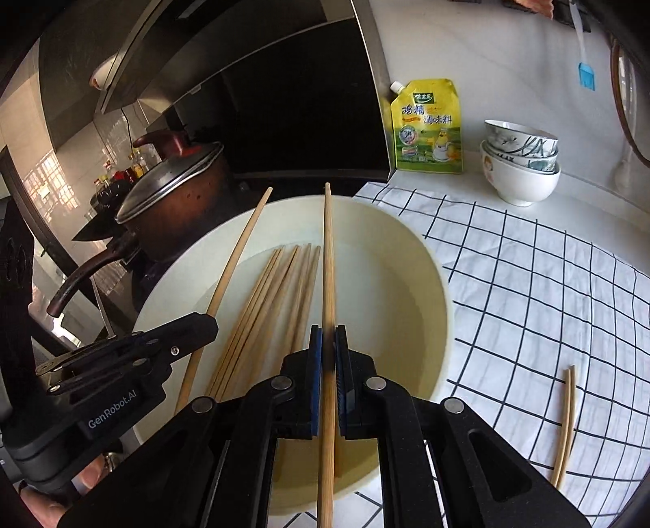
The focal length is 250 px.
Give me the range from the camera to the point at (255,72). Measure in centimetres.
34.9 cm
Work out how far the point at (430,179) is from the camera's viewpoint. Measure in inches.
15.1 in
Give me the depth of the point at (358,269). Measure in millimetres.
251 mm
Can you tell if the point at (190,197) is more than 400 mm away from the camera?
No
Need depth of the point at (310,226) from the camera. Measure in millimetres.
284 mm
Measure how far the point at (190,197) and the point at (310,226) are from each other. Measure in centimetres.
15.1 cm
